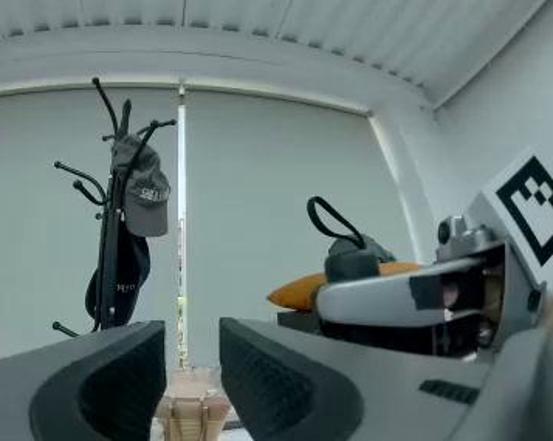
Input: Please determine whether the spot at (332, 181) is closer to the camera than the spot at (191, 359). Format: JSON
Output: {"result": false}
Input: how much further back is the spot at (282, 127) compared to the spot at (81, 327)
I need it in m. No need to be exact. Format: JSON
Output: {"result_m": 0.9}
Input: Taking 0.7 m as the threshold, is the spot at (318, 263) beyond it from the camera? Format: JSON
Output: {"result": true}
